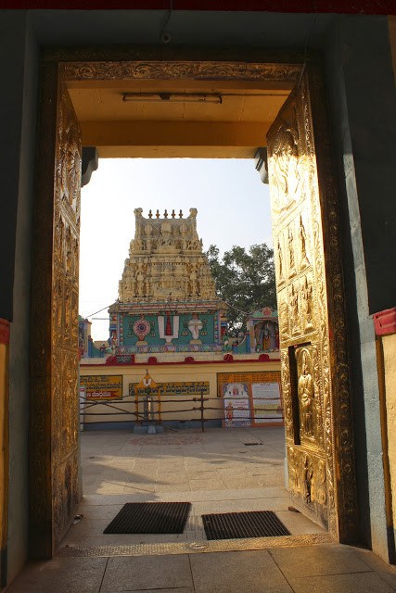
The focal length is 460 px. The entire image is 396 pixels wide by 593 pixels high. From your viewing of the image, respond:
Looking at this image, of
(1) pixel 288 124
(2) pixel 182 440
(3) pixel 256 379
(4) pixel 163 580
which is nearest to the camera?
(4) pixel 163 580

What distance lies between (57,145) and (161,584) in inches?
132

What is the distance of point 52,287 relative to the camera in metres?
3.64

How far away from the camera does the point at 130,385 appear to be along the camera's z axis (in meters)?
14.1

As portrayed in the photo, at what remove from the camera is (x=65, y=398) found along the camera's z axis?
410 cm

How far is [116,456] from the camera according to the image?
325 inches

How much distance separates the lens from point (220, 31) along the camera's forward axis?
3979 millimetres

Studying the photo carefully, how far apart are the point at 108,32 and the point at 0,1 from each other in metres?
1.88

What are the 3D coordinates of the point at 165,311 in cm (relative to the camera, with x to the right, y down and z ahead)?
(-141, 67, 2009)

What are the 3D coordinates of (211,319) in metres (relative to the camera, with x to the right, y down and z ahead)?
(0.61, 1.00, 20.34)

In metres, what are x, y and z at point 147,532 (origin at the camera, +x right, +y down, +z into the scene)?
(-0.42, 1.97, 3.86)

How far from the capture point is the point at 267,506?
4578 mm

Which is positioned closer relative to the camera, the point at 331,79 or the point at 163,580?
the point at 163,580

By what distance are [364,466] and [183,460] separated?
475 centimetres

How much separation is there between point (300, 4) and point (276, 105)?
2.81 m

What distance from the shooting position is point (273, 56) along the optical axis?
13.7 feet

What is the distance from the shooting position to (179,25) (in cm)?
389

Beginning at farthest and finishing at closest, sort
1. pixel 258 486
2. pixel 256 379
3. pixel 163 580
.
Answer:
pixel 256 379 > pixel 258 486 > pixel 163 580

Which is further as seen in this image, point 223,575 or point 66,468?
point 66,468

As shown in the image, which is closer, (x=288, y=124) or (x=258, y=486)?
(x=288, y=124)

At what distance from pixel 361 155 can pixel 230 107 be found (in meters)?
2.22

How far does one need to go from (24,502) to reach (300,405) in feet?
8.13

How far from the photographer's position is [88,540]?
12.1 feet
